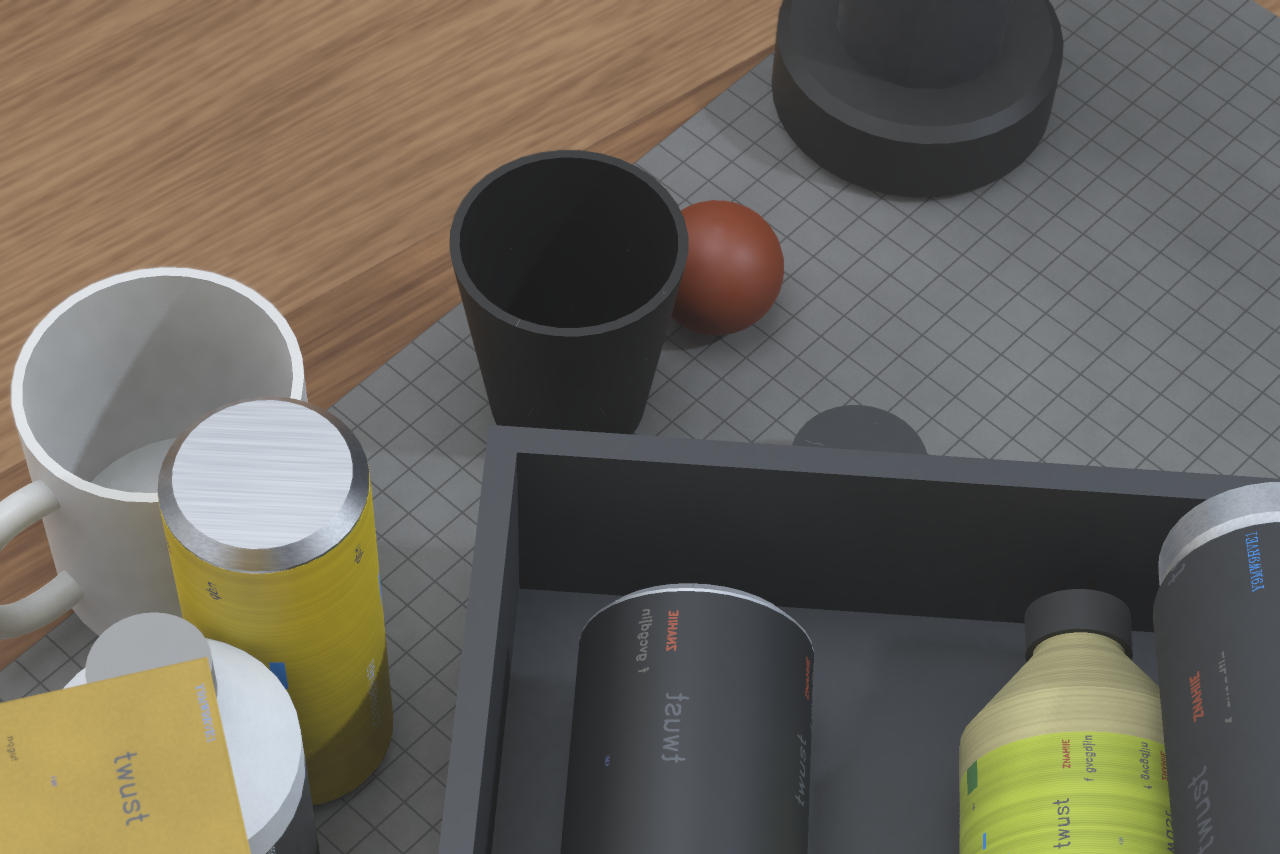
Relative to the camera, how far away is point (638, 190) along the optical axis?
2.698 feet

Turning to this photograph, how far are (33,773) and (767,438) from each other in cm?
35.2

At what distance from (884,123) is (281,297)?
3.739ft

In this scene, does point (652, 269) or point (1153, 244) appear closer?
point (652, 269)

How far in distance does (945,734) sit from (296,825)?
20.3 centimetres

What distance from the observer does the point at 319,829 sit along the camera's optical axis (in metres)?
0.781

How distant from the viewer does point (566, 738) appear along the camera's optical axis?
0.796 m

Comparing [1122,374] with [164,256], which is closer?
[1122,374]

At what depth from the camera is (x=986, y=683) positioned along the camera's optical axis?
0.811 m

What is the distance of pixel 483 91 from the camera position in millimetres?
2101

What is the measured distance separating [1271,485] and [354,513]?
0.242 metres

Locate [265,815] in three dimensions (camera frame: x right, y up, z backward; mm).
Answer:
(-92, -96, -678)

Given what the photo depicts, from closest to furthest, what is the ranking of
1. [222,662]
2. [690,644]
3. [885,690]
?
[222,662] < [690,644] < [885,690]

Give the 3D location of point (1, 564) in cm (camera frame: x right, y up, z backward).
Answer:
(-19.2, -4.1, -83.0)

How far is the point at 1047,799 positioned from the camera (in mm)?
718

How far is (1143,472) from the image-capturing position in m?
0.768

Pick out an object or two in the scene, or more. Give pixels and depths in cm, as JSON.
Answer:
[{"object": "cup", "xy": [568, 274], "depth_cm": 85.8}, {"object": "can", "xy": [287, 569], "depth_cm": 67.8}]

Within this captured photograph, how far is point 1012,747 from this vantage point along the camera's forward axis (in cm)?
73.2
